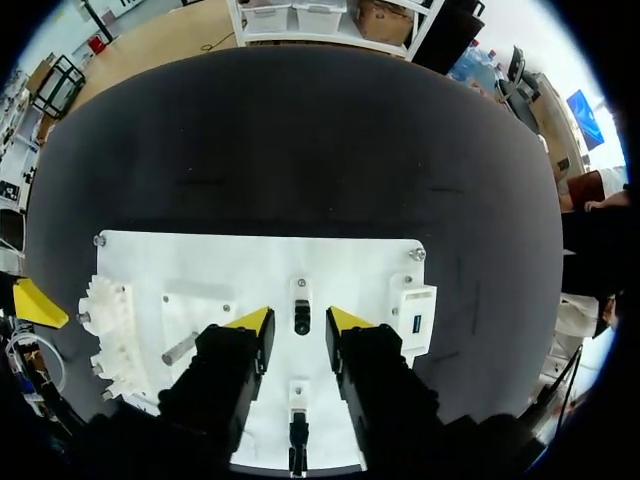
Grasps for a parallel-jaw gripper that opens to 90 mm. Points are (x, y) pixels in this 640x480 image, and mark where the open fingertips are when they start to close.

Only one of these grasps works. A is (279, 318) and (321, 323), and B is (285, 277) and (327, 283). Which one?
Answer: A

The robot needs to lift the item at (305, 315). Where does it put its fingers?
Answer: [[277, 304], [325, 304]]

